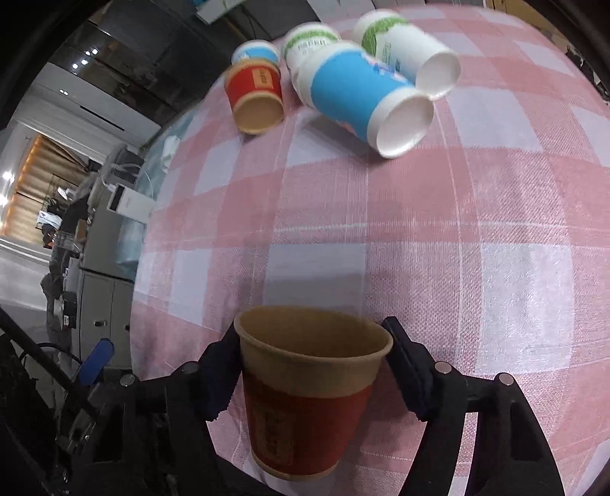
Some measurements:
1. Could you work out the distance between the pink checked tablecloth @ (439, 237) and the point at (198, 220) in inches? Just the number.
9.4
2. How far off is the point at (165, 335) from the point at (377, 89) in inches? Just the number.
12.3
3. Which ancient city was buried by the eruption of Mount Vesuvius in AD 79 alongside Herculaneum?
Pompeii
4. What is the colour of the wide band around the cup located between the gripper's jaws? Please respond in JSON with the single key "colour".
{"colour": "red"}
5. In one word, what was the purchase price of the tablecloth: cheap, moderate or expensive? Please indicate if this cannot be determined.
Unknown
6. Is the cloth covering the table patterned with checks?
Yes, it is checked.
